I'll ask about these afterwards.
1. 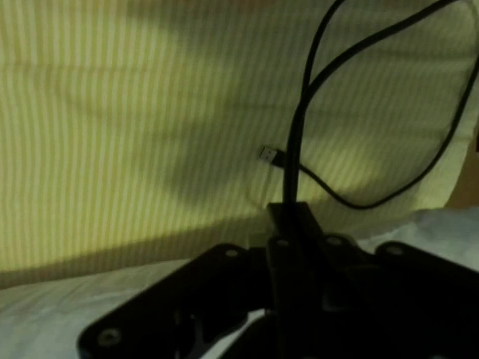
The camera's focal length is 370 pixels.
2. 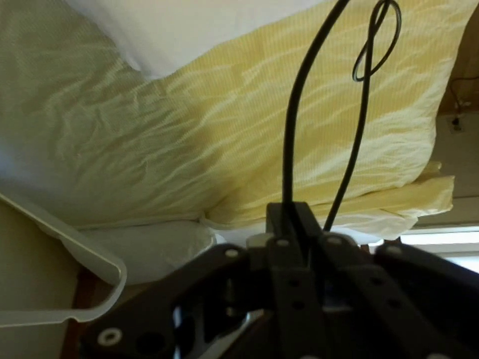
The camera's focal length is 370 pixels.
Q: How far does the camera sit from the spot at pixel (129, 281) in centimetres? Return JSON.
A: {"estimate_cm": 170.1}
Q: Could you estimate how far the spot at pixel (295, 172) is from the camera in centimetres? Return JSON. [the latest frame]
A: {"estimate_cm": 106.2}
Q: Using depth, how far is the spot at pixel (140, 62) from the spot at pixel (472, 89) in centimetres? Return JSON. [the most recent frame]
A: {"estimate_cm": 189.5}
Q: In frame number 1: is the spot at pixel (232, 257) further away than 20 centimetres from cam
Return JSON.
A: {"estimate": false}
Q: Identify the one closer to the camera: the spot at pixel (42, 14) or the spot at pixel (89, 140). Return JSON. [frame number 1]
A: {"estimate": "spot at pixel (42, 14)"}
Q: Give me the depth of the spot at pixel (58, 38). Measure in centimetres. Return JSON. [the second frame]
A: {"estimate_cm": 72.8}
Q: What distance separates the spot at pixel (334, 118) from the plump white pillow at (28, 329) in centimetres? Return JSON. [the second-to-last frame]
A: {"estimate_cm": 30.5}
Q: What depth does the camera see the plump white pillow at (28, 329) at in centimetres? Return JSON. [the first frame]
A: {"estimate_cm": 28.1}
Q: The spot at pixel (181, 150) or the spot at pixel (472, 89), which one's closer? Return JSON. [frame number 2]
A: {"estimate": "spot at pixel (181, 150)"}
